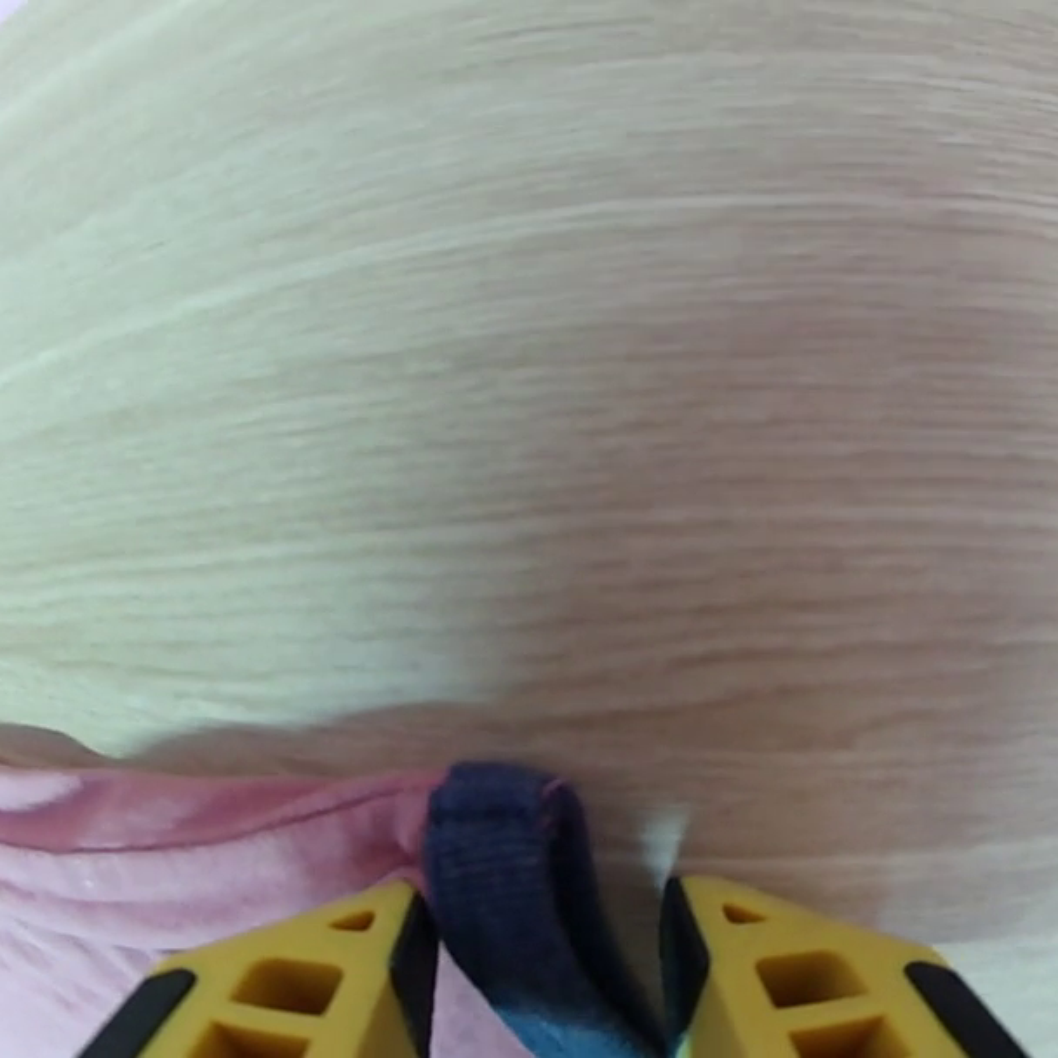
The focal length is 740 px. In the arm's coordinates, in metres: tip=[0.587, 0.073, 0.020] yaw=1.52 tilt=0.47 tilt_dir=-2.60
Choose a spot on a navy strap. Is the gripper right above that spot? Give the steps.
Navy strap: pixel (507, 857)
Going straight down, the gripper lands at: (553, 912)
Error right in the picture ~ -0.005 m
Error up in the picture ~ 0.011 m
Picture right, in the arm's axes = (cos(yaw), sin(yaw)) = (cos(1.52), sin(1.52)) = (0.051, 0.999)
Picture up, in the arm's axes = (-sin(yaw), cos(yaw)) = (-0.999, 0.051)
Move = error right * picture right + error up * picture up = -0.005 * (0.051, 0.999) + 0.011 * (-0.999, 0.051) = (-0.011, -0.004) m
Target = tip + move = (0.587, 0.073) + (-0.011, -0.004) = (0.576, 0.069) m
Distance to move = sqrt((-0.011)**2 + (-0.004)**2) = 0.012 m
Lined up (within 0.02 m)? 0.012 < 0.02, so yes
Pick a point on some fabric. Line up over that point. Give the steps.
Fabric: pixel (28, 890)
Going straight down, the gripper lands at: (553, 912)
Error right in the picture ~ -0.152 m
Error up in the picture ~ -0.049 m, ignoring height (the point only appears above the landing spot because of the viewpoint)
Picture right, in the arm's axes = (cos(yaw), sin(yaw)) = (cos(1.52), sin(1.52)) = (0.051, 0.999)
Picture up, in the arm's axes = (-sin(yaw), cos(yaw)) = (-0.999, 0.051)
Move = error right * picture right + error up * picture up = -0.152 * (0.051, 0.999) + (-0.049) * (-0.999, 0.051) = (0.041, -0.154) m
Target = tip + move = (0.587, 0.073) + (0.041, -0.154) = (0.628, -0.081) m
Distance to move = sqrt(0.041**2 + (-0.154)**2) = 0.159 m
Lined up before the move (within 0.02 m)? 0.159 >= 0.02, so no
